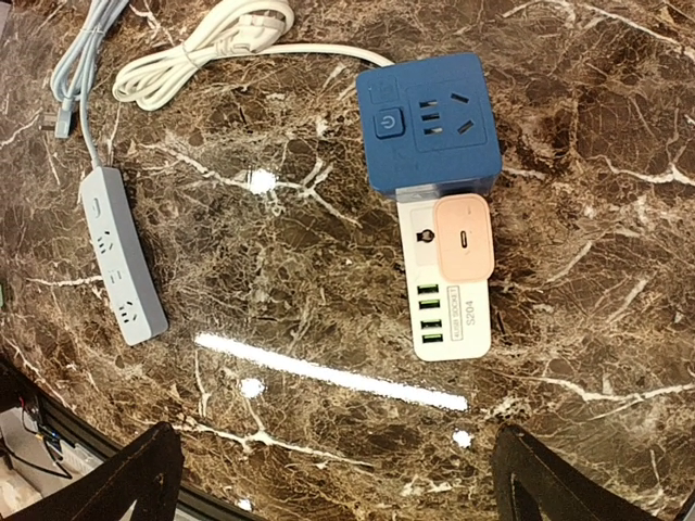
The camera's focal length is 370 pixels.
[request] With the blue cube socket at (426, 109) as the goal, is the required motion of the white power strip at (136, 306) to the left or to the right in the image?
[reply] Right.
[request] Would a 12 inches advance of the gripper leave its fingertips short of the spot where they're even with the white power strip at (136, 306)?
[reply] No.
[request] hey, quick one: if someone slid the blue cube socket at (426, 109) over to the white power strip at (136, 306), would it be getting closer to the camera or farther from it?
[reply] Farther.
